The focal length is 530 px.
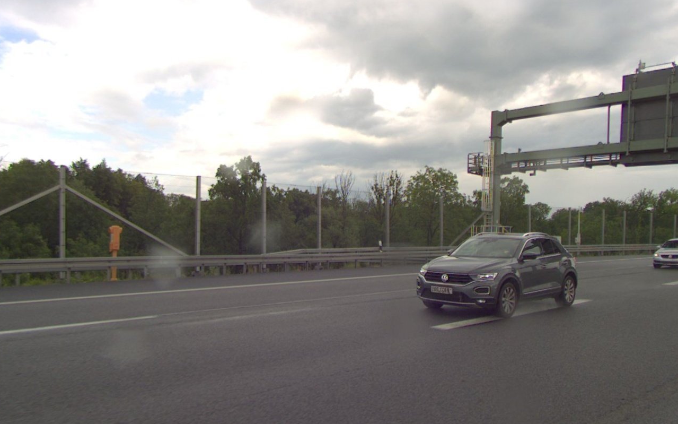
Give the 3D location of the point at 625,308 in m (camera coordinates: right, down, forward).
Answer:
(5.80, 1.89, 11.24)

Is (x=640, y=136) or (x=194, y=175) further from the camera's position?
(x=640, y=136)

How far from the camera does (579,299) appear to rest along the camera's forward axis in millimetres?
12482

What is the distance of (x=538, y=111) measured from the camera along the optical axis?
37.9m

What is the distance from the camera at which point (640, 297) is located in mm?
13072

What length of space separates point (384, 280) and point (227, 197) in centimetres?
5137

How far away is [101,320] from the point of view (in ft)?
27.7

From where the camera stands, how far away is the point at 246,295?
12.2 metres

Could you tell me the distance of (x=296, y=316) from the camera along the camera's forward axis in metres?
9.30

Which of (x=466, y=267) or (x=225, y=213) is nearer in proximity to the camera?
(x=466, y=267)

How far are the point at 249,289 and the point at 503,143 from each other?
30.7m

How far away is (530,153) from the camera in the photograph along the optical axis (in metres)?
38.0

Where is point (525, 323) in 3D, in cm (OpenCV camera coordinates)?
(309, 181, 907)

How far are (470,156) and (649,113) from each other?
11.0 meters

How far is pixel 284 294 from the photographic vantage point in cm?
1259

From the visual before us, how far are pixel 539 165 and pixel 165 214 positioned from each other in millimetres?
42010

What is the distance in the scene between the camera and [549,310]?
35.1 feet

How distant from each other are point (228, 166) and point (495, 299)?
2195 inches

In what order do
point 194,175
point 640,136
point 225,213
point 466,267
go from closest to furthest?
point 466,267, point 194,175, point 640,136, point 225,213

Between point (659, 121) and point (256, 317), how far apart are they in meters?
32.7

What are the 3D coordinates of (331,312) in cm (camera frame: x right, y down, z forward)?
(-17, 181, 978)

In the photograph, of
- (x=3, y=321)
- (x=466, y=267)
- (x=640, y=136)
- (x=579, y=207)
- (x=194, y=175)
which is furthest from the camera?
(x=579, y=207)

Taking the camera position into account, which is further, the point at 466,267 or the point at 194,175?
the point at 194,175
